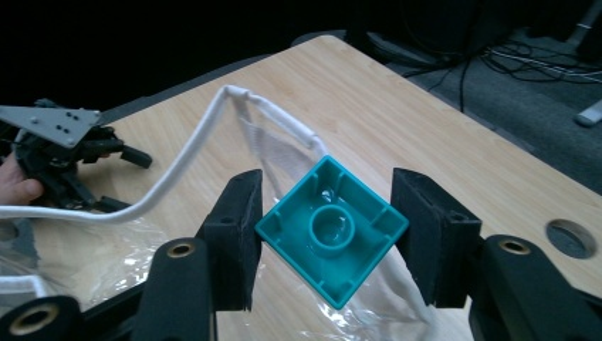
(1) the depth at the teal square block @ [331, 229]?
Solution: That's 0.092 metres.
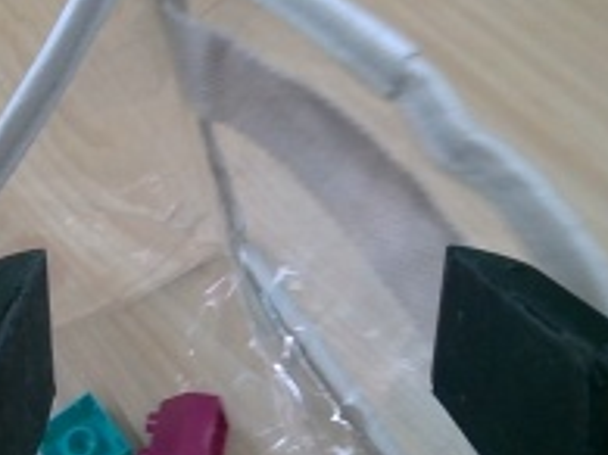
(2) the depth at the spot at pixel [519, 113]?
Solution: That's 0.404 metres.
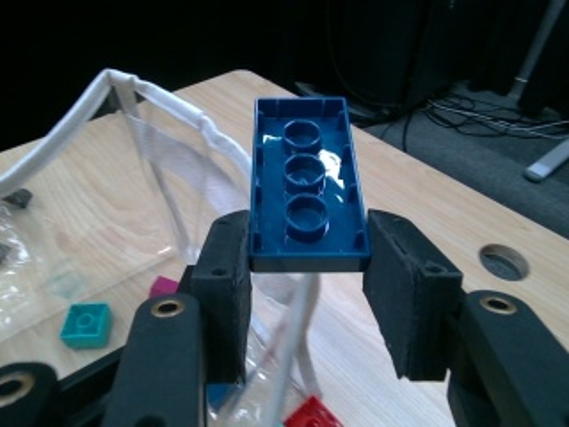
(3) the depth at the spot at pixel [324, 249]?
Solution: That's 0.103 metres.
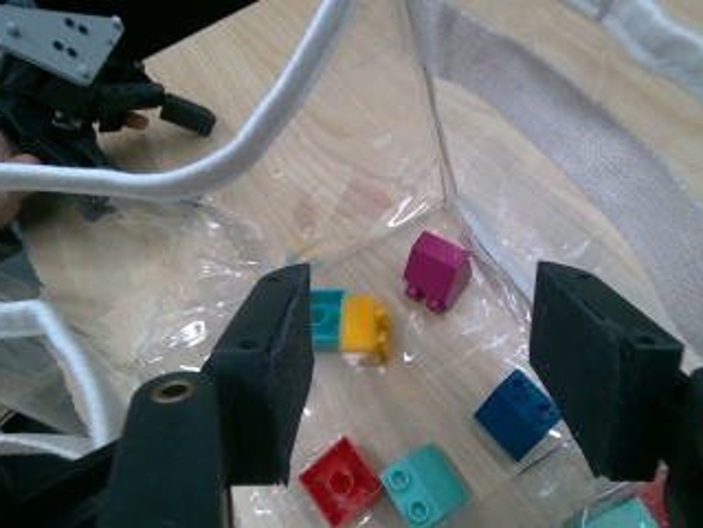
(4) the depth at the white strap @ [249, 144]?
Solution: That's 0.118 metres.
